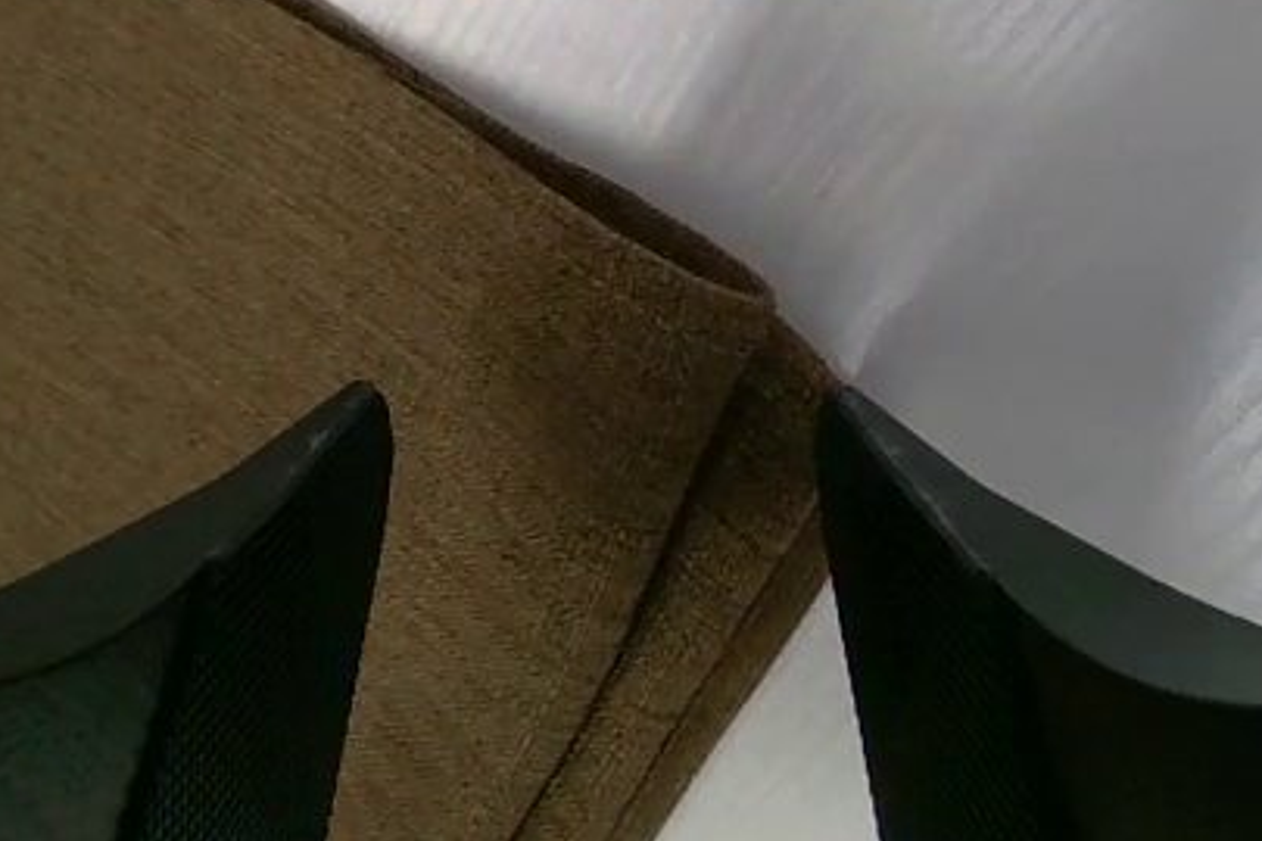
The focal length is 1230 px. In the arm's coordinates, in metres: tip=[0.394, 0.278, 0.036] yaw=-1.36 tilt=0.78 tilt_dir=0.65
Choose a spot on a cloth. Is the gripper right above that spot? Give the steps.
Cloth: pixel (23, 200)
Where the gripper would land: (642, 369)
Offset right in the image ~ -0.110 m
Offset up in the image ~ 0.016 m
Image right, in the arm's axes = (cos(yaw), sin(yaw)) = (cos(-1.36), sin(-1.36)) = (0.209, -0.978)
Image up, in the arm's axes = (-sin(yaw), cos(yaw)) = (0.978, 0.209)
Move = offset right * image right + offset up * image up = -0.110 * (0.209, -0.978) + 0.016 * (0.978, 0.209) = (-0.007, 0.111) m
Goal = tip + move = (0.394, 0.278) + (-0.007, 0.111) = (0.387, 0.389) m
Distance to move = sqrt((-0.007)**2 + 0.111**2) = 0.111 m
Lined up (within 0.02 m)? 0.111 >= 0.02, so no
